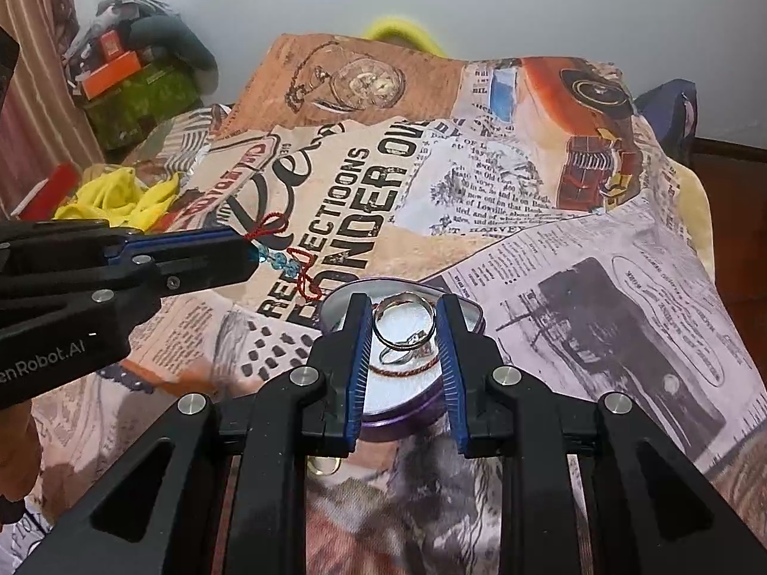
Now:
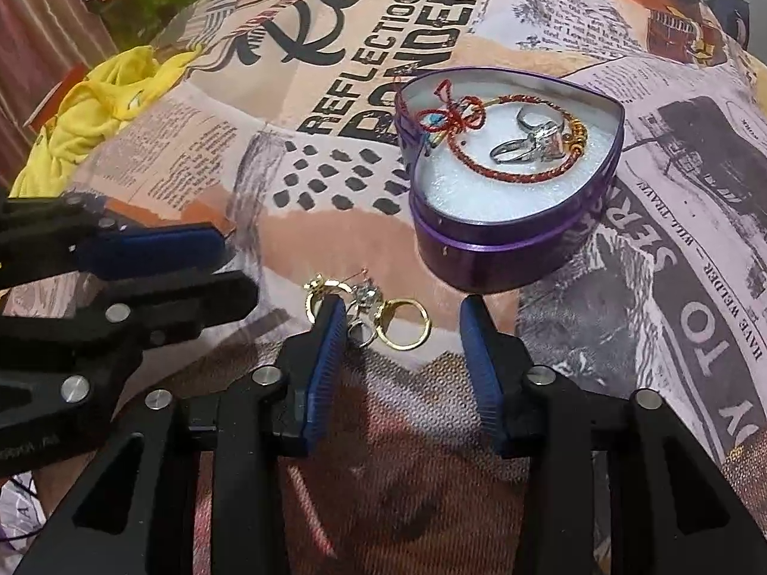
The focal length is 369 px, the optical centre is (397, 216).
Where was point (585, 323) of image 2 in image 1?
[439, 464]
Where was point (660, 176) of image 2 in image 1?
[525, 349]
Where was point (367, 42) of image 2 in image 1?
[311, 227]
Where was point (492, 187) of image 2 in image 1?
[377, 381]
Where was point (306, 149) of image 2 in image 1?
[263, 330]
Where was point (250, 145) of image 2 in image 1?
[222, 324]
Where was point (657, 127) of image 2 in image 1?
[534, 302]
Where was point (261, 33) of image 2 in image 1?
[227, 212]
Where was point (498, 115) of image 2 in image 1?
[388, 323]
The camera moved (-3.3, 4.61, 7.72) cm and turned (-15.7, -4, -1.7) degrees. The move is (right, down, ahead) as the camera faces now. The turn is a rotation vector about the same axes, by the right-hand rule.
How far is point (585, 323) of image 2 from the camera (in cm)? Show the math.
Same point in image 1: (439, 464)
Lens distortion: too large to triangulate
Depth ≈ 10.9 cm
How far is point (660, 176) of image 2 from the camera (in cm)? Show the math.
Same point in image 1: (525, 349)
Lens distortion: too large to triangulate
Depth ≈ 14.2 cm
